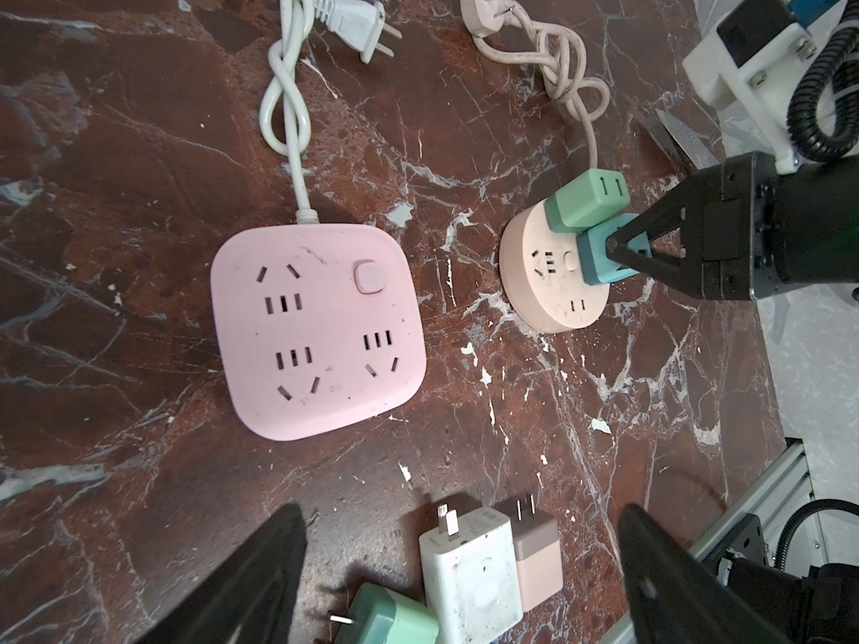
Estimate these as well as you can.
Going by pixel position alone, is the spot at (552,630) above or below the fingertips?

In the photo, the spot at (552,630) is below the fingertips.

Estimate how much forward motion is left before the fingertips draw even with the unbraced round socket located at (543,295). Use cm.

Something like 18.7 cm.

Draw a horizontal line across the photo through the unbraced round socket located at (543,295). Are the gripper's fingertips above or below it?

In the photo, the gripper's fingertips are below the unbraced round socket located at (543,295).

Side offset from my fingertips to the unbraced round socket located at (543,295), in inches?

It's 2.4 in right.

